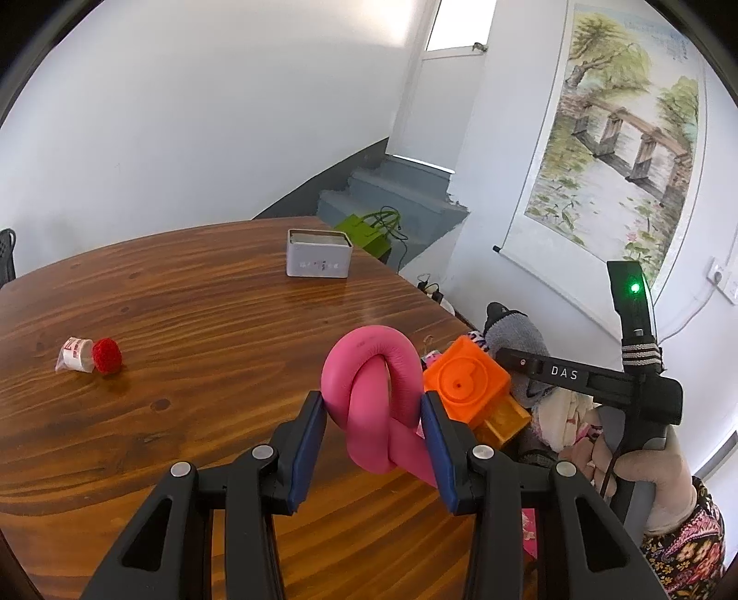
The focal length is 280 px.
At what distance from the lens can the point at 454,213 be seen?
132.1 centimetres

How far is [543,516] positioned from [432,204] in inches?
56.78

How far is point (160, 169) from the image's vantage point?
44.32 inches

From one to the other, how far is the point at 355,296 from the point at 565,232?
3.224ft

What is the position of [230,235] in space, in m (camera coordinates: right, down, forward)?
(-0.318, -0.201, 0.559)

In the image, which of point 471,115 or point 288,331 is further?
point 471,115

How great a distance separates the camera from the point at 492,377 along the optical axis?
18.8 centimetres

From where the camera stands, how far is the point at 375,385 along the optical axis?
12.1 cm

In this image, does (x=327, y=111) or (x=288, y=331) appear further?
(x=327, y=111)

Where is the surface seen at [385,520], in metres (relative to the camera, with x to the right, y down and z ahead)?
(0.010, 0.157, 0.189)

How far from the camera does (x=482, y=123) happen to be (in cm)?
111.4

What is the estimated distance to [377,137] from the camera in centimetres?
174.0

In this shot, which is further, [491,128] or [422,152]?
[422,152]

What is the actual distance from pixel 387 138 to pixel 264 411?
83.88 inches

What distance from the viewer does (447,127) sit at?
4.539 feet

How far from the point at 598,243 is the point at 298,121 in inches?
69.33

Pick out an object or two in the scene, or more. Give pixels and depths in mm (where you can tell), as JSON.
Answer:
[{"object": "orange block", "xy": [466, 383], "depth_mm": 194}, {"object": "pink knotted foam tube", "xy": [369, 383], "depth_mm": 121}, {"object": "white tin box", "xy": [318, 260], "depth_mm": 458}, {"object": "sock", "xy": [512, 333], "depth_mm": 256}, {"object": "red cap", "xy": [109, 356]}, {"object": "wooden table", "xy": [184, 323], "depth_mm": 315}]

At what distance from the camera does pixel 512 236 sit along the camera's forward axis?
1132 millimetres
